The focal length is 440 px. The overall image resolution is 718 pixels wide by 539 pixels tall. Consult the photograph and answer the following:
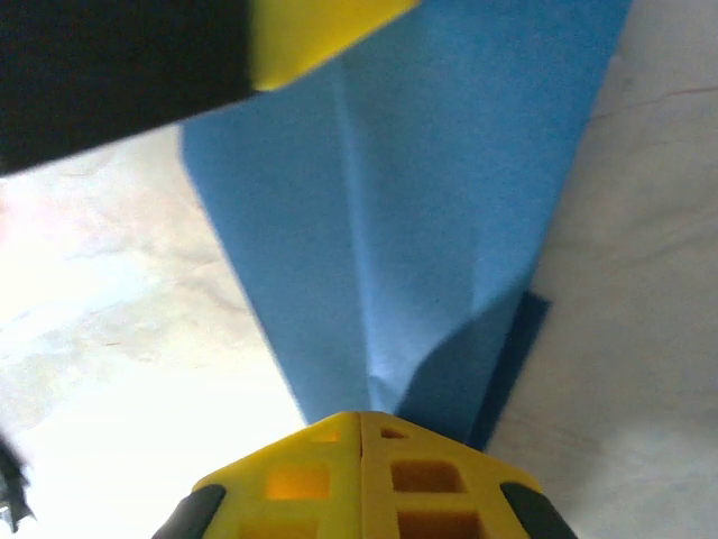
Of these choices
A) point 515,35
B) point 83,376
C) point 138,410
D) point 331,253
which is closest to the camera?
point 515,35

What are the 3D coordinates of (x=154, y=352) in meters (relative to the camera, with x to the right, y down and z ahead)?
(-0.070, 0.028, 0.154)

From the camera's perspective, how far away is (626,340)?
71mm

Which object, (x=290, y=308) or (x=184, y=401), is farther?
(x=184, y=401)

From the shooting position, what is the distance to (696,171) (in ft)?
0.20

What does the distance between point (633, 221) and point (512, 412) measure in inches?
1.63

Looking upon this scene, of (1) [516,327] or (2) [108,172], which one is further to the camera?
(2) [108,172]

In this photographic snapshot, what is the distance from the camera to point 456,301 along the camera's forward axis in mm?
75

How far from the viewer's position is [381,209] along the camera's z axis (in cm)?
8.1

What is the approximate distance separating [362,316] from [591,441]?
0.155 ft

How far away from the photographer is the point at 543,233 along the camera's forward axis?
70 millimetres

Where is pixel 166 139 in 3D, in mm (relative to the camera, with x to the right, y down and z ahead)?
(-52, -36, 121)

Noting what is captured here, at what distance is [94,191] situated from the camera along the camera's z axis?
148 mm

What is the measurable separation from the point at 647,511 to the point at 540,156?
6.4 centimetres

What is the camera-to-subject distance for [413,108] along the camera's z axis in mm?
72

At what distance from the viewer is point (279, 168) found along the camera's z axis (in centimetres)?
10.0

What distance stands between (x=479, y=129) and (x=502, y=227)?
0.01 m

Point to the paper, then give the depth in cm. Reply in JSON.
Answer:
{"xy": [438, 168], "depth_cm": 7.1}
